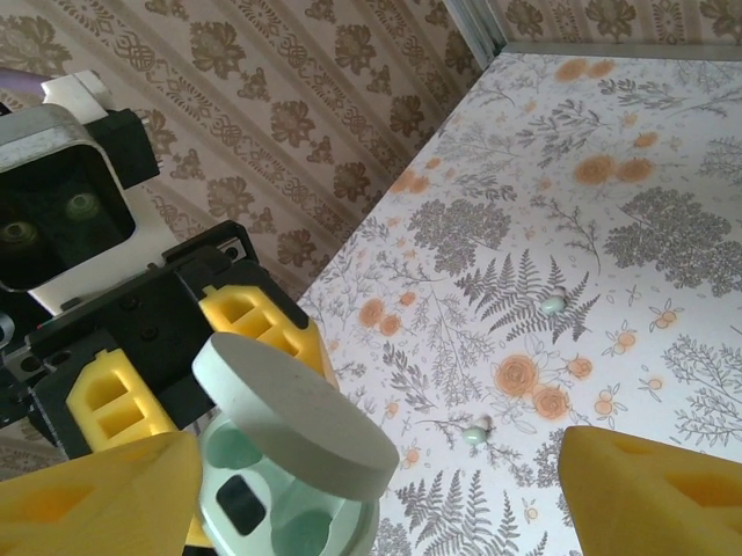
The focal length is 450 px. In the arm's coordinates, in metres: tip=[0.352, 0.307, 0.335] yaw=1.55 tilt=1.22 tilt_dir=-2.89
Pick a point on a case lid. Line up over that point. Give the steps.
Case lid: pixel (299, 422)
Going straight down, the gripper lands: below the picture
Error right in the picture ≈ -0.016 m
Error up in the picture ≈ 0.008 m
Picture right, in the arm's axes = (cos(yaw), sin(yaw)) = (cos(1.55), sin(1.55)) = (0.021, 1.000)
Picture up, in the arm's axes = (-sin(yaw), cos(yaw)) = (-1.000, 0.021)
Move = error right × picture right + error up × picture up = -0.016 × (0.021, 1.000) + 0.008 × (-1.000, 0.021) = (-0.008, -0.016) m
Goal = tip + move = (0.352, 0.307) + (-0.008, -0.016) = (0.344, 0.291) m
Distance to move = √((-0.008)² + (-0.016)²) = 0.018 m
Lined up before the move (within 0.02 m)? 0.018 < 0.02, so yes
